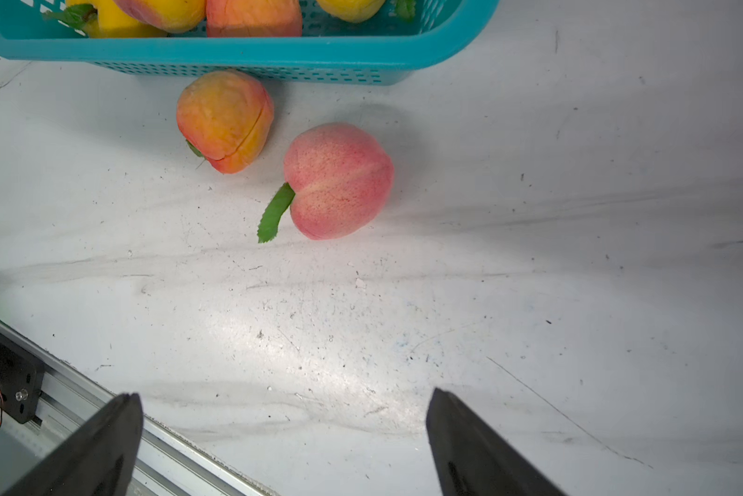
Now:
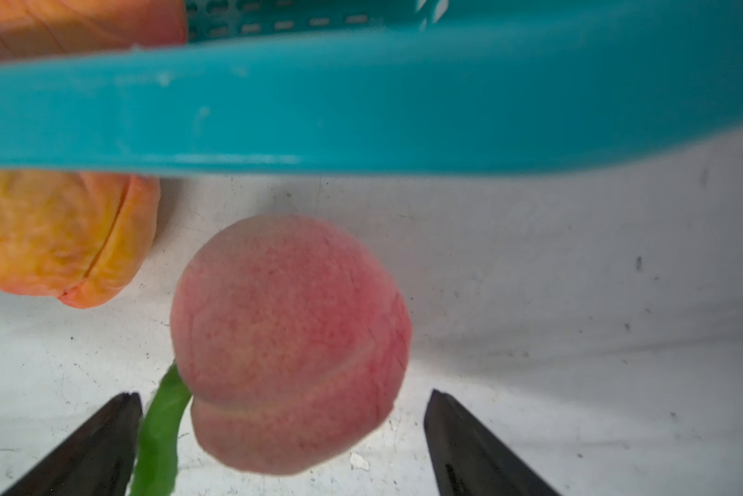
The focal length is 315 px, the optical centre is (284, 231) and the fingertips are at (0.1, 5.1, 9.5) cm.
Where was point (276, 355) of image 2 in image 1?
[332, 159]
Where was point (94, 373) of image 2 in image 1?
[209, 229]
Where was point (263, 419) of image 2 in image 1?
[326, 188]
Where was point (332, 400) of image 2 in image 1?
[355, 180]
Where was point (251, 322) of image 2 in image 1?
[323, 146]
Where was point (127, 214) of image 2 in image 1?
[259, 122]
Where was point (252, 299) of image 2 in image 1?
[323, 139]
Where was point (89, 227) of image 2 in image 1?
[245, 123]
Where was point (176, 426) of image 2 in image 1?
[281, 208]
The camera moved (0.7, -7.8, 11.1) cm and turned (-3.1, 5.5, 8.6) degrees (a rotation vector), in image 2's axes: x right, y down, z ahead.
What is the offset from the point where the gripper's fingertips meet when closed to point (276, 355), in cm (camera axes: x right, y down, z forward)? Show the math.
In image 1: (332, 159)
Lens distortion: small, but non-square pixels can throw off triangulation
Estimated depth ≈ 7.7 cm
Right of the camera ≈ -0.2 cm
Down from the camera ≈ 2.8 cm
Offset = (right, down, depth) − fingertips = (-0.2, 2.8, 7.7) − (0.1, 5.1, 9.5) = (-0.3, -2.3, -1.8) cm
Between the fingers? no
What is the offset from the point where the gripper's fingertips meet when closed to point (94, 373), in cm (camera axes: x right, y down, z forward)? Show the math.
In image 1: (209, 229)
Lens distortion: small
Corrected for the turn = (209, 229) rotated by (3.1, -5.5, -8.6) degrees = (175, 226)
Parallax in y = 226 − 373 = -147 px
Pixels from centre = 226 − 231 = -5 px
Depth = (focal length × move down − pixels from centre × move ahead) / parallax = (315 × (-7.8) − (-5) × 11.1) / (-147) = (-2457 − (-55.5)) / (-147) = -2401.5 / (-147) = 16.3 cm
Right of the camera ≈ -9.8 cm
Down from the camera ≈ 6.9 cm
Offset = (right, down, depth) − fingertips = (-9.8, 6.9, 16.3) − (0.1, 5.1, 9.5) = (-9.9, 1.8, 6.8) cm
Between the fingers? no
